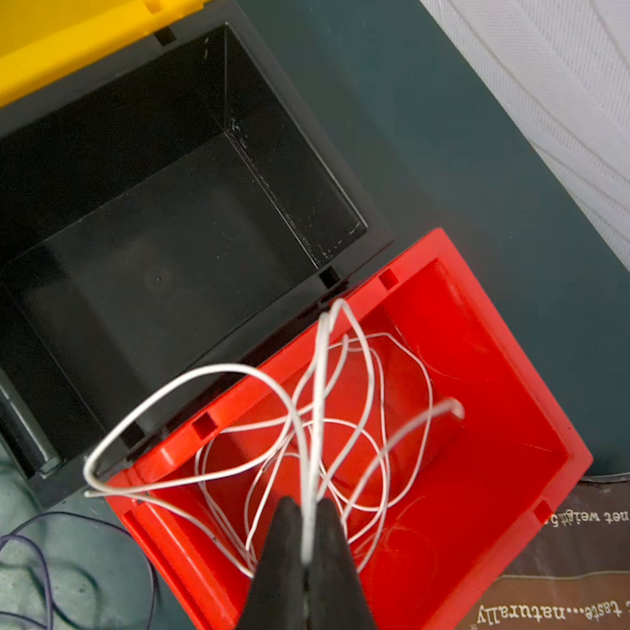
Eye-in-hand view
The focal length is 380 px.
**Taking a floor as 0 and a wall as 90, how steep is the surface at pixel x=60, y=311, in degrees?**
3 deg

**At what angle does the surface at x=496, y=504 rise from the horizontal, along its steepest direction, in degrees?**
86 deg

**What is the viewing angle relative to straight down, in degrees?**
17 deg

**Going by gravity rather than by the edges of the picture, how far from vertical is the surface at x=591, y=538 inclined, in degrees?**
85 deg

